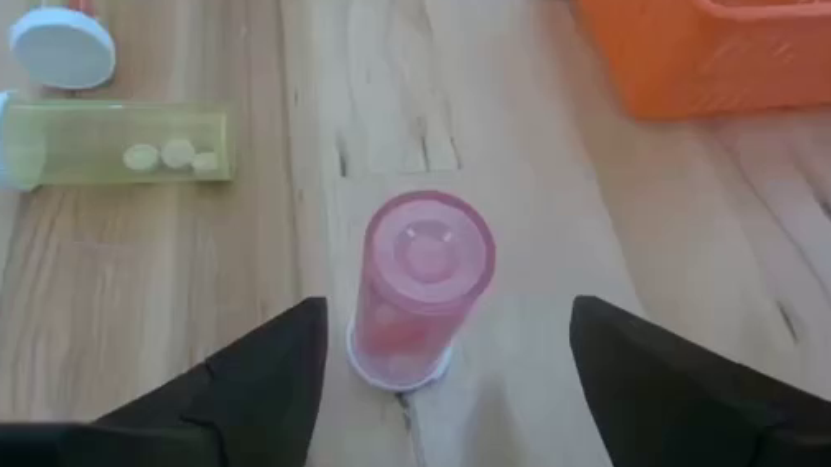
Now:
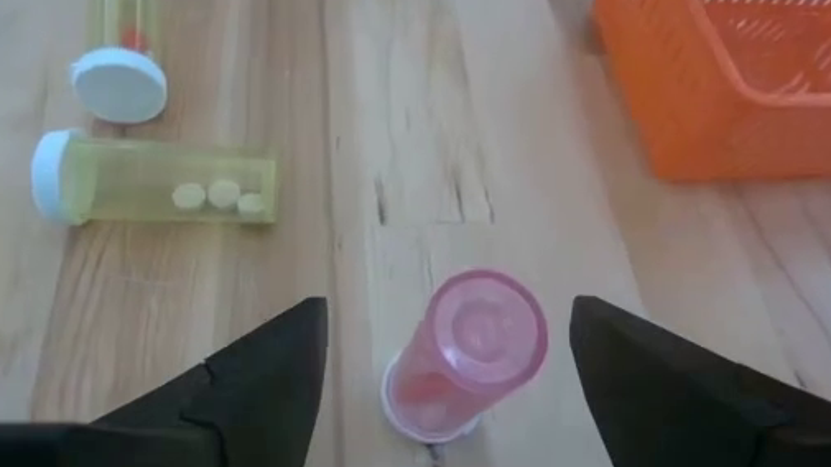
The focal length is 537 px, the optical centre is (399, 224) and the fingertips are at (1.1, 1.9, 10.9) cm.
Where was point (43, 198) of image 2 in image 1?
out of view
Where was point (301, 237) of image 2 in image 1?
[262, 195]
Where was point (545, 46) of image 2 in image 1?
out of view
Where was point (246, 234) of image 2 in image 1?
[202, 193]
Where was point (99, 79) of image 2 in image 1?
[40, 41]
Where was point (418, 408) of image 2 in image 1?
[387, 359]
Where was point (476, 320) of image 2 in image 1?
[421, 242]
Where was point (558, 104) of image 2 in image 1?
[527, 52]
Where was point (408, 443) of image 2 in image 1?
[378, 393]
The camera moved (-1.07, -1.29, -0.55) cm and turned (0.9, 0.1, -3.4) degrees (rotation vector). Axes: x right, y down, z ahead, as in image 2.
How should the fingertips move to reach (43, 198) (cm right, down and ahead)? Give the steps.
Match in image 1: out of view, so can't triangulate
Depth by eye ~ 13.9 cm
Right of the camera = (x - centre x) * depth / focal length = (43 - 399) * 13.9 / 537 = -9.2 cm
Down from the camera = (y - centre y) * depth / focal length = (198 - 224) * 13.9 / 537 = -0.7 cm
Offset = (right, down, depth) - fingertips = (-9.2, -0.7, 13.9) - (1.1, 1.9, 10.9) = (-10.3, -2.6, 3.0) cm
Between the fingers? no
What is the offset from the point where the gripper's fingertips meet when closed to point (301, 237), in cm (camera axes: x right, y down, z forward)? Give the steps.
Match in image 1: (262, 195)
Lens distortion: small
Without the rotation = (262, 195) rotated by (-0.9, -0.1, 3.4) degrees = (263, 195)
Disparity in y = 195 - 237 = -42 px
Pixels from centre = 195 - 224 = -29 px
Depth = (focal length * move down - pixels from centre * move ahead) / disparity = (537 * (-1.29) - (-29) * (-0.55)) / (-42) = (-692.73 - 15.95) / (-42) = -708.68 / (-42) = 16.9 cm
Right of the camera = (x - centre x) * depth / focal length = (301 - 399) * 16.9 / 537 = -3.1 cm
Down from the camera = (y - centre y) * depth / focal length = (237 - 224) * 16.9 / 537 = 0.4 cm
Offset = (right, down, depth) - fingertips = (-3.1, 0.4, 16.9) - (1.1, 1.9, 10.9) = (-4.2, -1.5, 6.0) cm
Between the fingers? no
